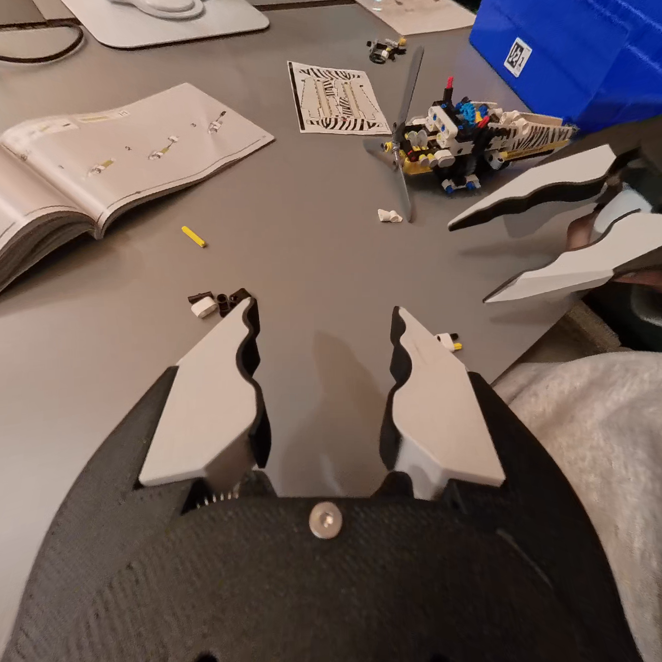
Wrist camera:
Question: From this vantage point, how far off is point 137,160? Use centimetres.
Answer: around 23.5 centimetres

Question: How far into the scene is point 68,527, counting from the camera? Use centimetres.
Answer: around 5.2 centimetres

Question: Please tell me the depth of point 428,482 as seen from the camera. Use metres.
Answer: around 0.067 metres

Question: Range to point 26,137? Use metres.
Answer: around 0.220 metres

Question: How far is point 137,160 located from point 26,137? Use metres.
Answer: around 0.079 metres

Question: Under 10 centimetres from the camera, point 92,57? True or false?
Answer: false

